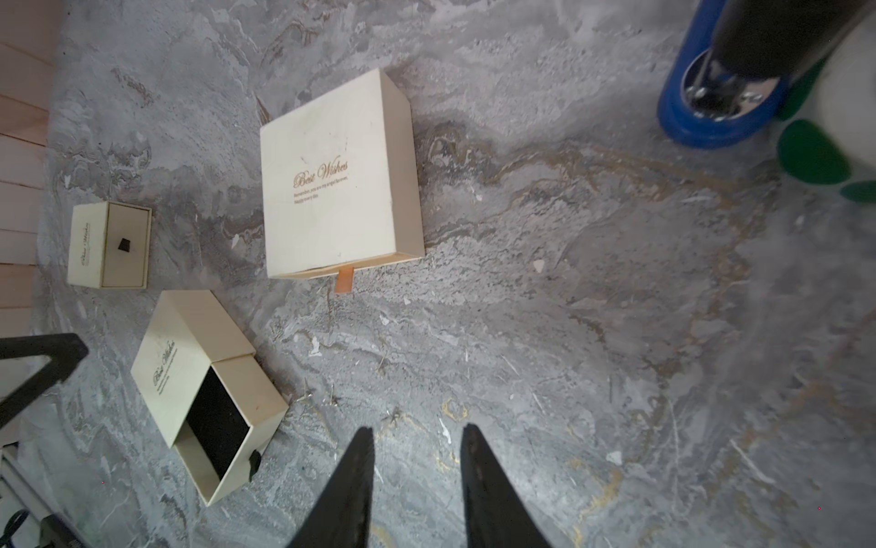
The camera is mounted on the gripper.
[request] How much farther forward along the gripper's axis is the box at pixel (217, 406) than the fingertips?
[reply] The axial distance from the jaws to the box at pixel (217, 406) is 4.0 in.
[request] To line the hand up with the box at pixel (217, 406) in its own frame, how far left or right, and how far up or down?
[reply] The in-plane displacement from the gripper axis to the box at pixel (217, 406) amounts to 6.1 in left and 4.0 in down.
